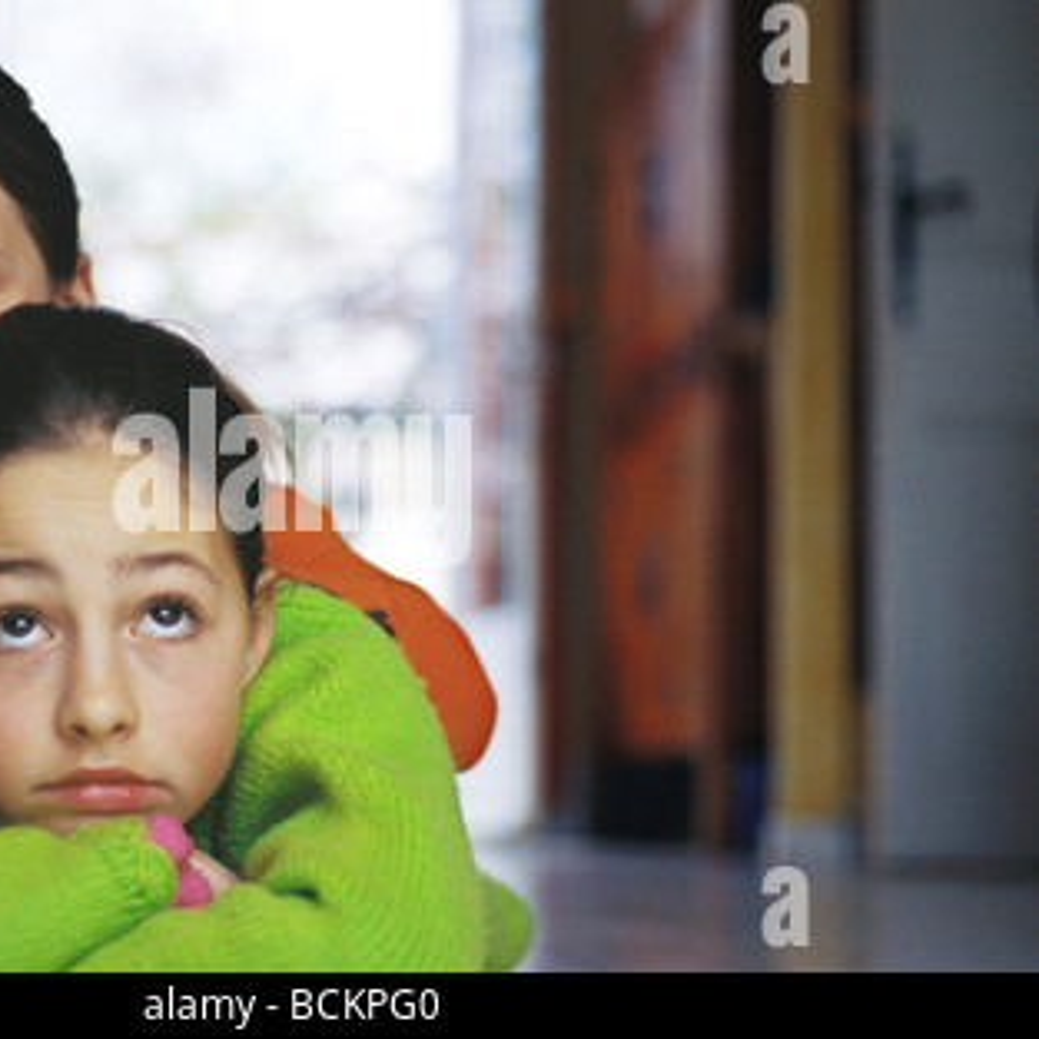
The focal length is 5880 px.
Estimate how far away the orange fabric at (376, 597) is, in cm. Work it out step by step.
Edges: (283, 493), (494, 728)
Physical span: about 12.7 cm
Apparent span = sqrt((494 - 283)^2 + (728 - 493)^2) = 316 px
Distance = focal length * physical span / apparent span = 5880 * 12.7 / 316 = 236.3 cm
